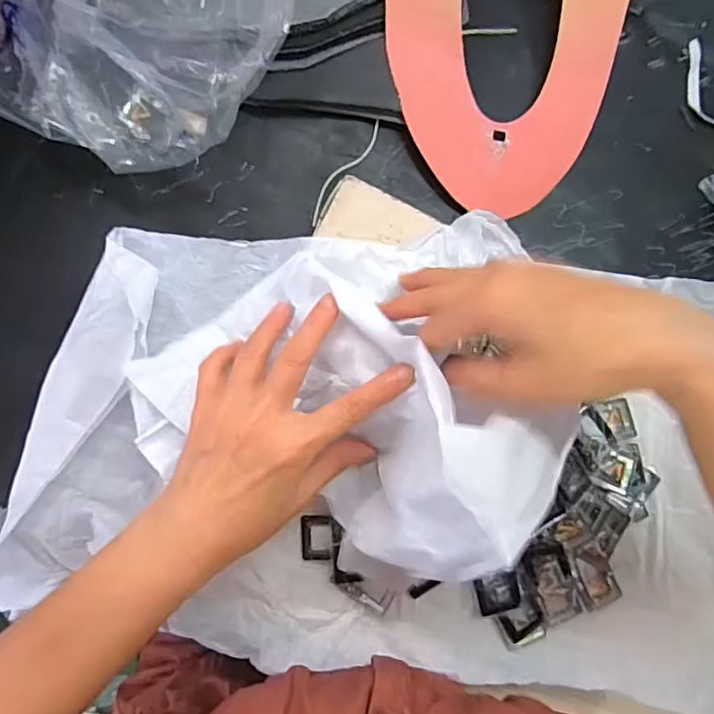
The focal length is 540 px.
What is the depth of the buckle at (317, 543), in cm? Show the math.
Opposite edges: (316, 514), (316, 560)
Actual size ≈ 3.0 cm
Size in the image = 560 - 514 = 46 px
Depth = focal length * actual size / size in the image = 540 * 3.0 / 46 = 35.2 cm
